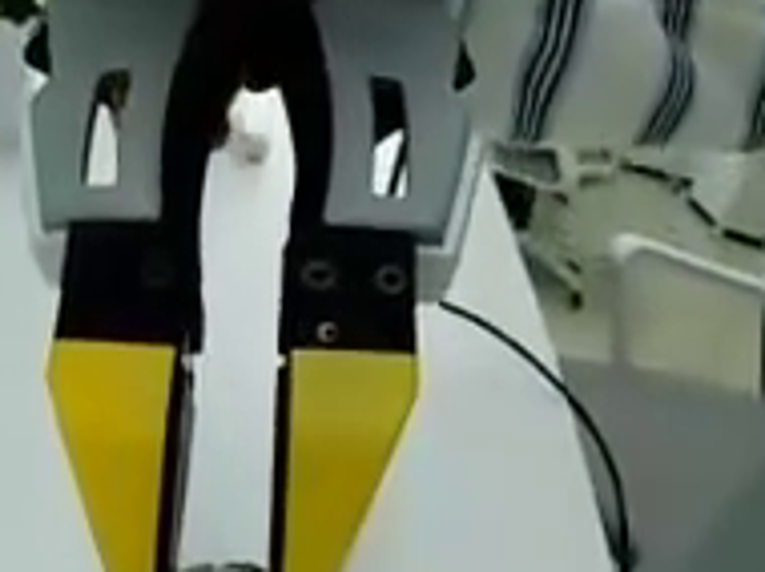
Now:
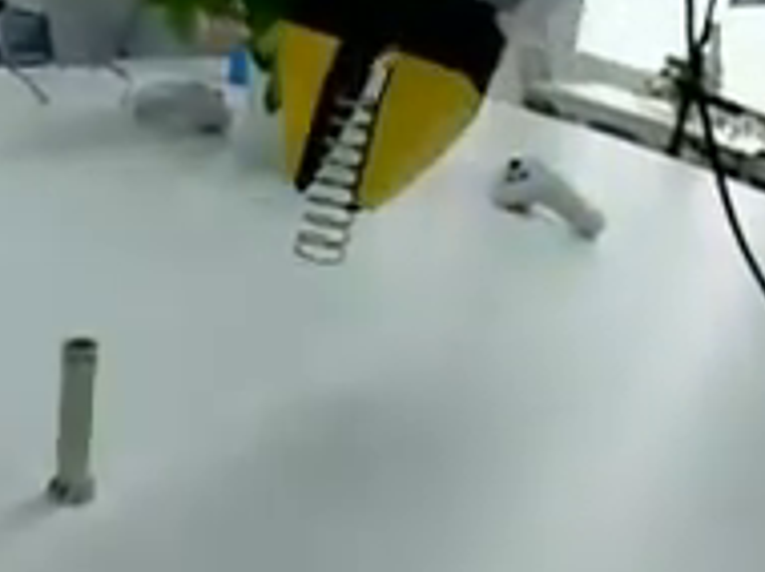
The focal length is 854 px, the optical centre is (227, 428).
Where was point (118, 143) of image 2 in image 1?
out of view
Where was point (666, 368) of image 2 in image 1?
hidden
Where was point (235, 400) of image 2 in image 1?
out of view
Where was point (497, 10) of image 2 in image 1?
moved
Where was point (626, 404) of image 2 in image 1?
hidden
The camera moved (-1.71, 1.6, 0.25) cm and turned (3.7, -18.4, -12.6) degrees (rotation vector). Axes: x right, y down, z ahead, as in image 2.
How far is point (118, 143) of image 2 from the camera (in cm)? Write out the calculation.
Same point in image 1: out of view, so can't triangulate
Depth by eye ≈ 81.9 cm
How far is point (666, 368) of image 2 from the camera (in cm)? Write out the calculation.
Same point in image 1: hidden, so can't triangulate
Depth by eye ≈ 49.2 cm
